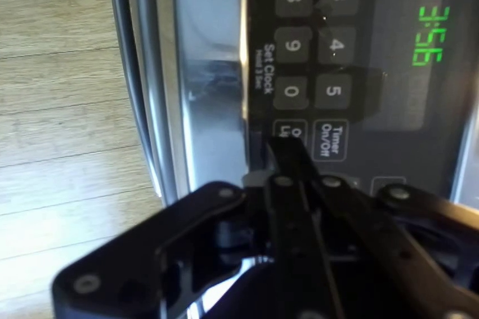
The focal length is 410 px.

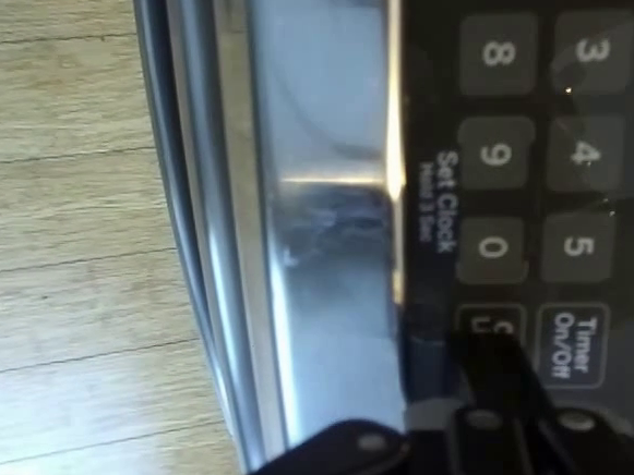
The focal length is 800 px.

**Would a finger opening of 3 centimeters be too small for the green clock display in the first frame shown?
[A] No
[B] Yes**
[A] No

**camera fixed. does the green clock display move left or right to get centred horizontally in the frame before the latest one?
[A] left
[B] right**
[A] left

